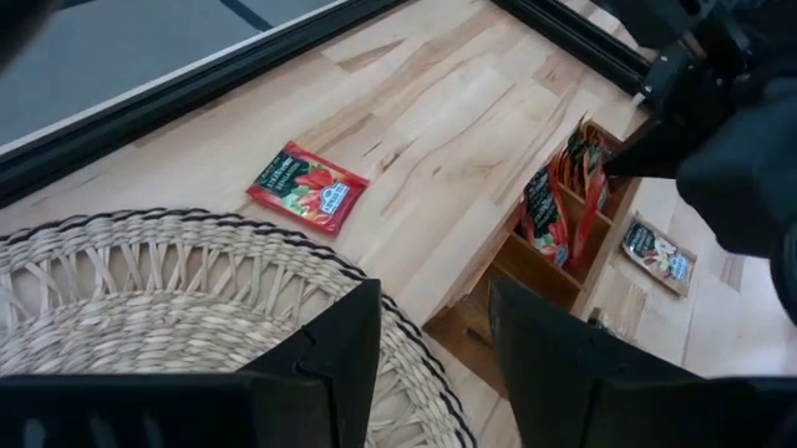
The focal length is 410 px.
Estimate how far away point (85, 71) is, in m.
1.357
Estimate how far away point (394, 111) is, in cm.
39.6
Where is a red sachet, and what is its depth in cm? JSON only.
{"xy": [306, 187], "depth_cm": 31.5}
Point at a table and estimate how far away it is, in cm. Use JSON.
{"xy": [435, 112], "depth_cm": 41.2}
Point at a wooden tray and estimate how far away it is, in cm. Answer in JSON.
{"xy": [529, 269], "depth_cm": 30.3}
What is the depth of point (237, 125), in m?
0.334
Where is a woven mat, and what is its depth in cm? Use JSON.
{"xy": [137, 310], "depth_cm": 23.6}
